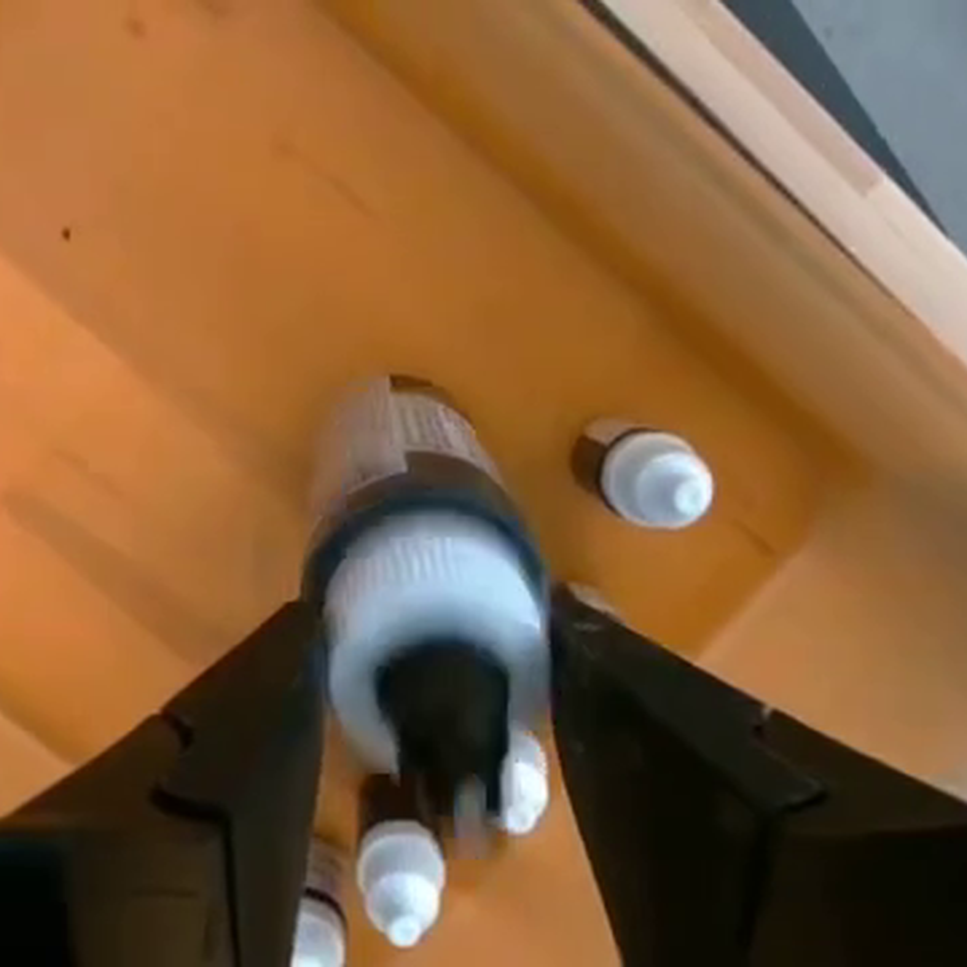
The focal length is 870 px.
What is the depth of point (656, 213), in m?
0.164
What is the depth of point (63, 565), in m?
0.200
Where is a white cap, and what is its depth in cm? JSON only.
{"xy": [404, 871], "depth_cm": 17.2}
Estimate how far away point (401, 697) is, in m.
0.094
